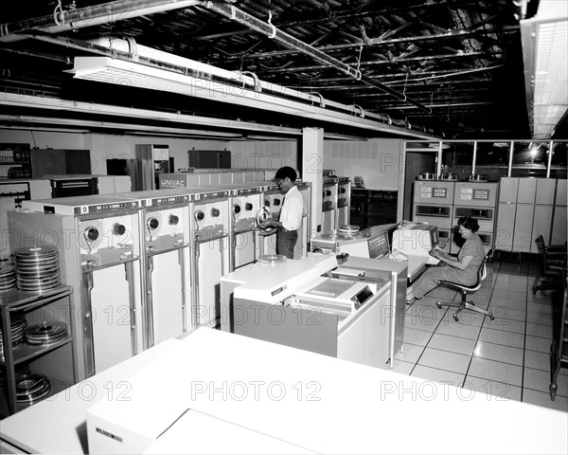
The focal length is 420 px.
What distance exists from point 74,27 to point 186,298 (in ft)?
11.8

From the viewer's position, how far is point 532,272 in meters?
8.80

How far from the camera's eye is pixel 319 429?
1026 mm

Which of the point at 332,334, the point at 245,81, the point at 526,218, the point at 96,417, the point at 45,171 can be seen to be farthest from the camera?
the point at 526,218

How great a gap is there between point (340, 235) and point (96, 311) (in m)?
3.14

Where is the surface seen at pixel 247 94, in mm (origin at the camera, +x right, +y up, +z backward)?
(-319, 1164, -3668)

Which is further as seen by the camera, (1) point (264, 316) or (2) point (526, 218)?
(2) point (526, 218)

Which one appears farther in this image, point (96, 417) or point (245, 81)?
point (245, 81)

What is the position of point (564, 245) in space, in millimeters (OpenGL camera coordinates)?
(5636, -371, -8414)

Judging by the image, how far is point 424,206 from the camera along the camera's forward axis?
9797mm

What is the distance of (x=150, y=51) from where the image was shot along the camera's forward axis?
265cm

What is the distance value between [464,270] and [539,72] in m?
3.89

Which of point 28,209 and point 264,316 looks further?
point 28,209

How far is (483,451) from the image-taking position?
96 centimetres

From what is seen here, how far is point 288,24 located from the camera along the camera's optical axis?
2900mm

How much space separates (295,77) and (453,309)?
168 inches

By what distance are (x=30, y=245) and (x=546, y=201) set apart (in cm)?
961

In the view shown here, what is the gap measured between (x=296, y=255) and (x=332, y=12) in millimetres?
5045

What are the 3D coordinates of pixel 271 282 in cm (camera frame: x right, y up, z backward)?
(-10, -41, -318)

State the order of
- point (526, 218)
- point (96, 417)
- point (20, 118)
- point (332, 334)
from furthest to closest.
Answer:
point (526, 218) > point (20, 118) > point (332, 334) > point (96, 417)

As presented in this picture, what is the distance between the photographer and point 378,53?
154 inches

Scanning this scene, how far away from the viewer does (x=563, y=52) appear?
7.30ft

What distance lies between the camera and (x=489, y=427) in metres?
1.04
